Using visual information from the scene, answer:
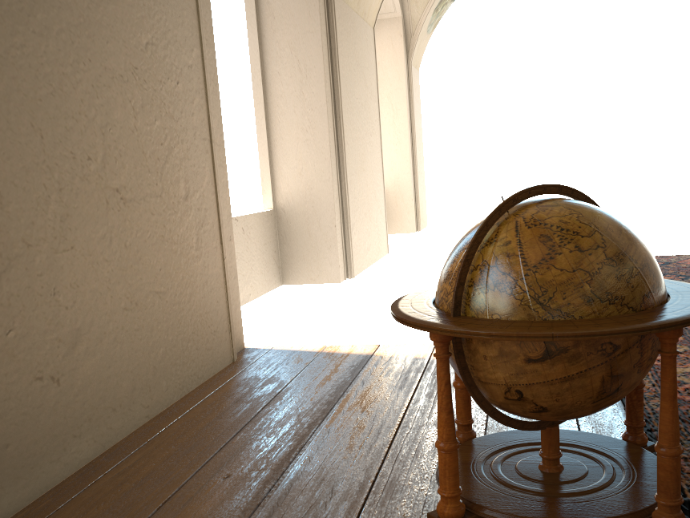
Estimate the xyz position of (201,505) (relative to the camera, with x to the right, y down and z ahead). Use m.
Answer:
(-0.70, 1.21, 3.42)

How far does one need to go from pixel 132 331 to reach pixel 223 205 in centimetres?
204

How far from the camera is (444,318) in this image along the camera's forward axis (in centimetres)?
265

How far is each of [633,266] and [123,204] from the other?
323 cm

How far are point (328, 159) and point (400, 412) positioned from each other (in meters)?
6.20

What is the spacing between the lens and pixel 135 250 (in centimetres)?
474

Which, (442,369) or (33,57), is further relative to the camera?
(33,57)

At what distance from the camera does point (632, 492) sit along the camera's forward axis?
8.98 feet

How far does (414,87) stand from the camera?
60.6ft

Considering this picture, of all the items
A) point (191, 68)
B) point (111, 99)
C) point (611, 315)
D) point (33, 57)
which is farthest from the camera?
point (191, 68)

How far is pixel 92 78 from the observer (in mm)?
4361

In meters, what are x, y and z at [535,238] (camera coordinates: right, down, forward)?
(0.69, -0.07, 2.61)

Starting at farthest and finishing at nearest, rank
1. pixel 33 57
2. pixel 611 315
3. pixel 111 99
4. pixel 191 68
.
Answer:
pixel 191 68
pixel 111 99
pixel 33 57
pixel 611 315

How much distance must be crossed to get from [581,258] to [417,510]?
144cm

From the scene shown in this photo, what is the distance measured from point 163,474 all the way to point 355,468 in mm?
1061

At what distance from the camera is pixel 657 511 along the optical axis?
2.54m

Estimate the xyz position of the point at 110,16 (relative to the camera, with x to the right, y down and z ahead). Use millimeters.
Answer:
(-1501, -1547, 4593)

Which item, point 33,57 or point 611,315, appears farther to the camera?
point 33,57

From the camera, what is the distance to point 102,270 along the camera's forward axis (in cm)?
435

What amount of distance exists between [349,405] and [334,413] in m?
0.18

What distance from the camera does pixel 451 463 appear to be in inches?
105

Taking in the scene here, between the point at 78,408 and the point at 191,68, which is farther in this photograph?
the point at 191,68

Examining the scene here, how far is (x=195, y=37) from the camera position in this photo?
581cm
